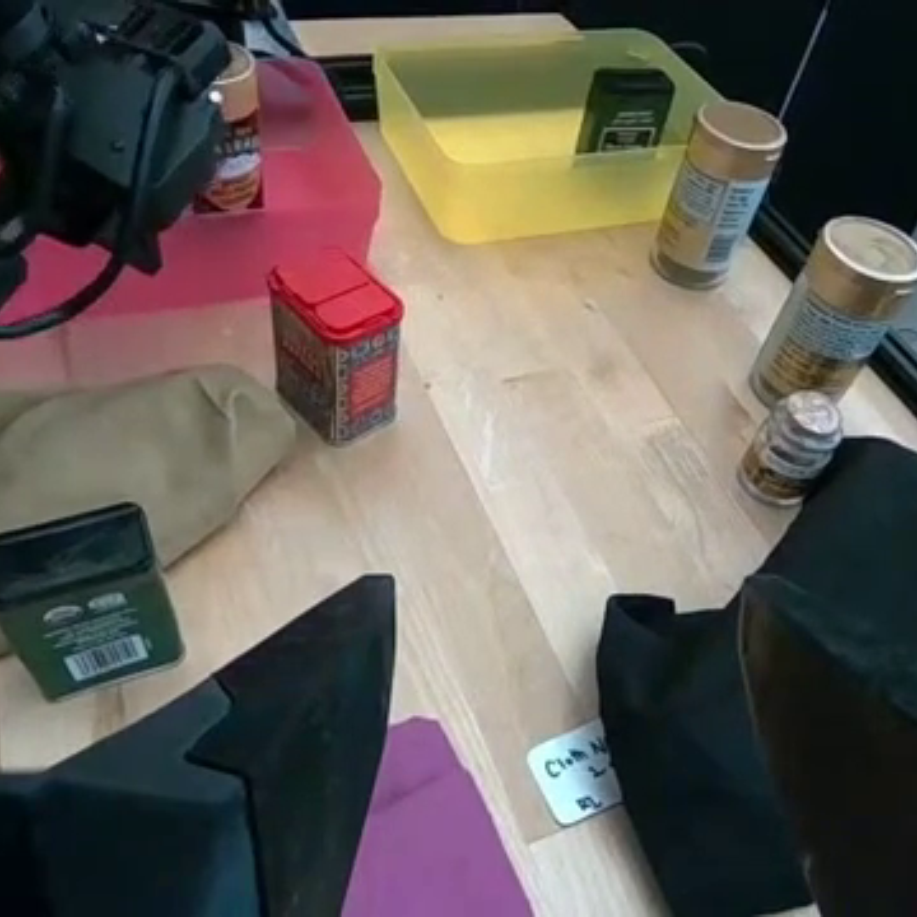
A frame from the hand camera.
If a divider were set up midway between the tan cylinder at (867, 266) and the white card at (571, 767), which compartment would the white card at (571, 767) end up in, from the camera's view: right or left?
left

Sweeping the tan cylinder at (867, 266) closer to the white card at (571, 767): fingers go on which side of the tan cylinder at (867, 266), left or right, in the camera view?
right

